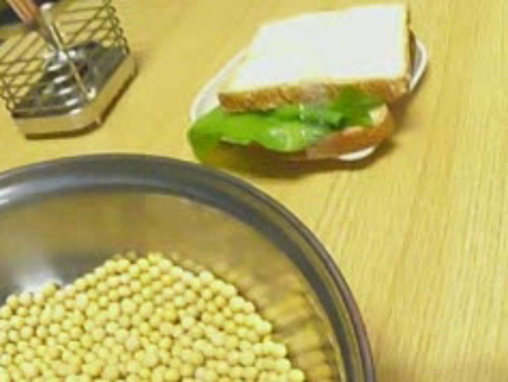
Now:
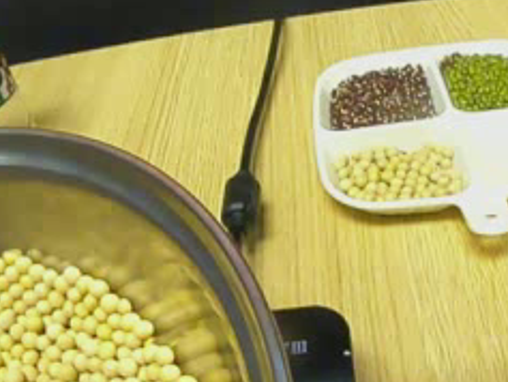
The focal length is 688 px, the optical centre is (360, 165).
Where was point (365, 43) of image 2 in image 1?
out of view
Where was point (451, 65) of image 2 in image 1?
out of view
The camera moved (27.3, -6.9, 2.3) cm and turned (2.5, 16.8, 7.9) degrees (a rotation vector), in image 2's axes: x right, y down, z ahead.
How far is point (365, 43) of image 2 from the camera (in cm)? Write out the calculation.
Same point in image 1: out of view, so can't triangulate
Depth by eye ≈ 48.1 cm
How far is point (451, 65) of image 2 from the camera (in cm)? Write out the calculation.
Same point in image 1: out of view, so can't triangulate
Depth by eye ≈ 41.7 cm
